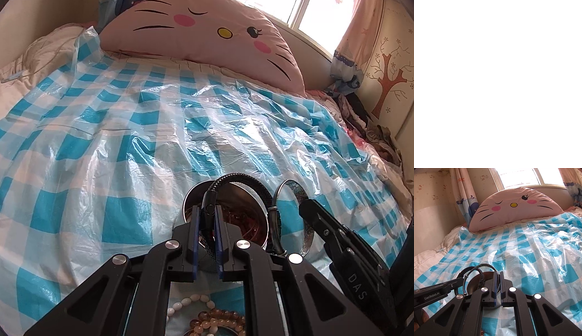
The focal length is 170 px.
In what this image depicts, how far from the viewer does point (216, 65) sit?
705mm

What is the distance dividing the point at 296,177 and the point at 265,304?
283mm

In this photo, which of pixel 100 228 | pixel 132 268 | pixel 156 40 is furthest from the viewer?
pixel 156 40

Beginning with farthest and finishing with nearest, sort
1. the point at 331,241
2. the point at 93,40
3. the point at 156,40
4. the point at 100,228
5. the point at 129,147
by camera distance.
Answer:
the point at 156,40 → the point at 93,40 → the point at 129,147 → the point at 100,228 → the point at 331,241

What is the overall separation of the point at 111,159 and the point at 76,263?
0.482 feet

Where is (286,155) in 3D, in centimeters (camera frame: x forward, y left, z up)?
(32.3, -16.1, 2.5)

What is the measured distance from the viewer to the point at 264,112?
526 millimetres

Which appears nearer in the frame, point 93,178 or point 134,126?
point 93,178

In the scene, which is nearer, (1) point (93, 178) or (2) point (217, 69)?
(1) point (93, 178)

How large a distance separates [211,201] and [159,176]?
0.414ft

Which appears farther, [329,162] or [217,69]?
[217,69]

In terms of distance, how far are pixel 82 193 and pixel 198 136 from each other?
221 millimetres

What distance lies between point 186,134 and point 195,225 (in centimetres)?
23.6

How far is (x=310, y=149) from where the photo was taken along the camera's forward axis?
428mm

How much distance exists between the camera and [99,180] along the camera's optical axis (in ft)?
0.598

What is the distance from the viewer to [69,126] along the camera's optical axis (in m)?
0.223

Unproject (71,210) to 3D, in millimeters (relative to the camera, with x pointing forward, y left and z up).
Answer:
(140, 147, -47)

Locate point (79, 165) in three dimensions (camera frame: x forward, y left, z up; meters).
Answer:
(0.180, 0.167, 0.002)

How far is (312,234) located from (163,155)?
0.223 metres

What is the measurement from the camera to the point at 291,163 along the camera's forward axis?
31.5cm

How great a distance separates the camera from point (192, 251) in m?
0.075

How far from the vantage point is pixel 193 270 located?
0.214 feet

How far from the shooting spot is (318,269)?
185mm
